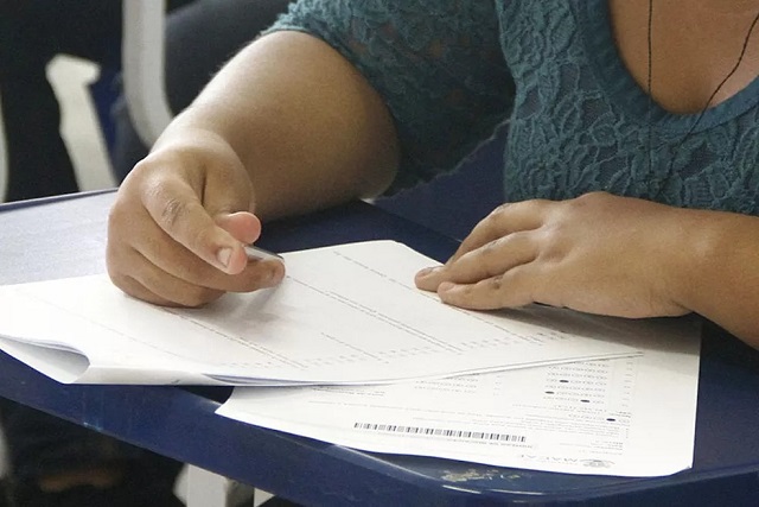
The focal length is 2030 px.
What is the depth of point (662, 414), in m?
0.910
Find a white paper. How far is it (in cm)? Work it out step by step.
Pixel: (514, 412)
Edges: (218, 412), (695, 409)
Span in the image = √((695 - 218)² + (412 - 409)²) = 477 px
Actual span ≈ 21.0 cm
Distance from the camera = focal length × actual span / span in the image = 2030 × 21.0 / 477 = 89.4 cm
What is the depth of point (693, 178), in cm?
108.9
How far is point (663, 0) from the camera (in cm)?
113.0
